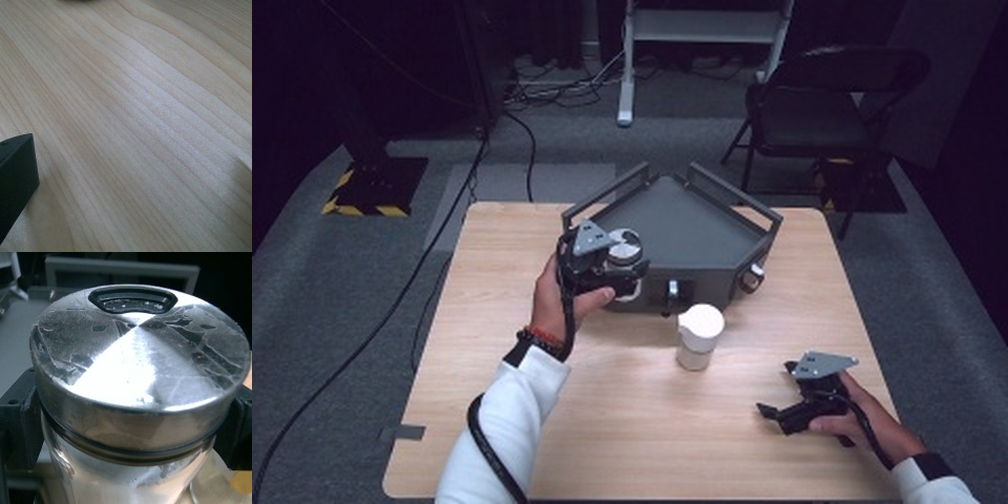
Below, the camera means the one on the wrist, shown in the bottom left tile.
Roughly how far is the spot at (251, 274) from the spot at (221, 279) in the actual scene? -> Roughly 9.6 centimeters
Roughly how far is the spot at (10, 273) from the spot at (13, 425) in the actual scene? -> Roughly 233.7 centimeters
Roughly how far is the spot at (249, 291) from the spot at (244, 265) in the actual scene? -> Roughly 8.3 centimeters
The spot at (249, 262) is how far from the camera? -> Roughly 74.1 centimeters
Depth of the spot at (244, 265) from the viewer? -> Roughly 75.4 centimeters
how far away is the spot at (13, 425) from the camera in this shot -> Roughly 7.1 centimeters
How far off is the spot at (221, 279) from whoever took this picture? -> Roughly 82.3 centimeters
